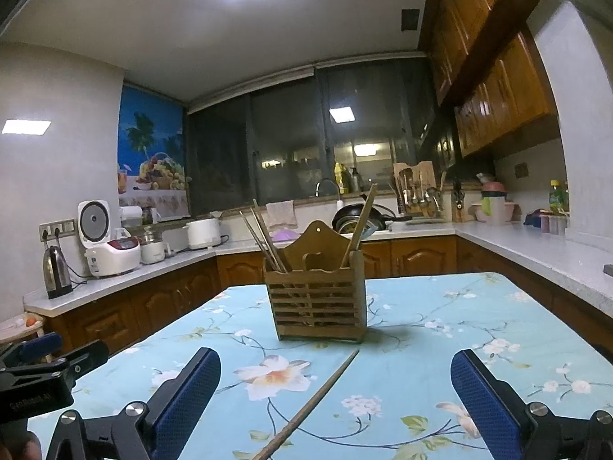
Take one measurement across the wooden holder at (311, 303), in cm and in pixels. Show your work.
True size ≈ 15.1 cm
Opposite edges: (270, 303), (365, 295)
Size in pixels = √((365 - 270)² + (303 - 295)²) = 95 px
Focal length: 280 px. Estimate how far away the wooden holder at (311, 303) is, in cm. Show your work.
Depth = focal length · true size / size in pixels = 280 · 15.1 / 95 = 44.5 cm
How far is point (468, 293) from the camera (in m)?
0.543
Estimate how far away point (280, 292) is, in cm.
42.9
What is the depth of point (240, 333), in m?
0.480
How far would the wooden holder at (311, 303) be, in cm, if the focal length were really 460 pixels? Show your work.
Depth = focal length · true size / size in pixels = 460 · 15.1 / 95 = 73.1 cm
